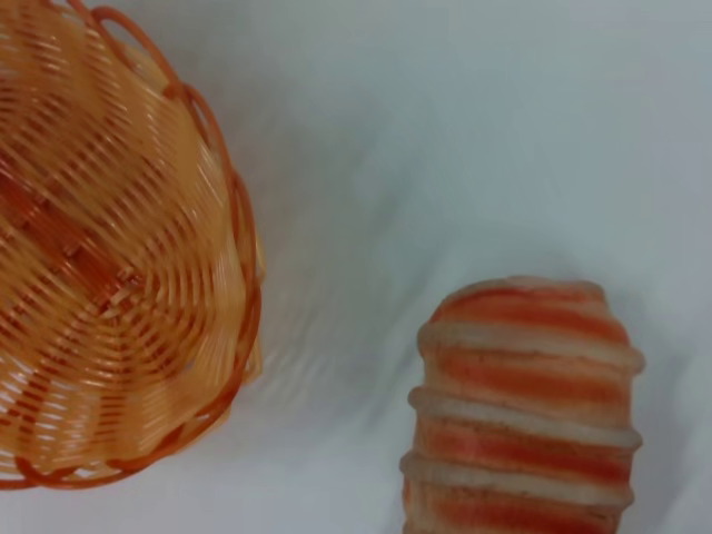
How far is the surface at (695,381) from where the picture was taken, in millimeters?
Roughly 202mm.
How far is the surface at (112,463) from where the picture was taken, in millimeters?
Roughly 184mm.
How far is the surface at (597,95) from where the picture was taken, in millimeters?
Roughly 221mm.
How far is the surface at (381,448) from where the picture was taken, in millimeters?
Roughly 213mm.
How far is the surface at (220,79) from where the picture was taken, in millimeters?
Roughly 243mm.
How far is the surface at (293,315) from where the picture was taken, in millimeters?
Roughly 225mm.
